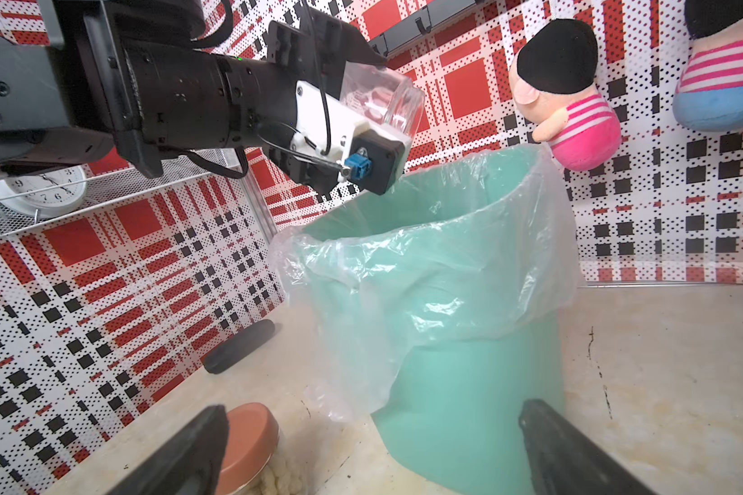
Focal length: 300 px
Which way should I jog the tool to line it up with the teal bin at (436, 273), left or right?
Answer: The teal bin at (436, 273)? right.
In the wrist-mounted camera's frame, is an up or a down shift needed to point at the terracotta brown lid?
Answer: I'd say down.
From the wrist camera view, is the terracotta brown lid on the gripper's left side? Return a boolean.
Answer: True
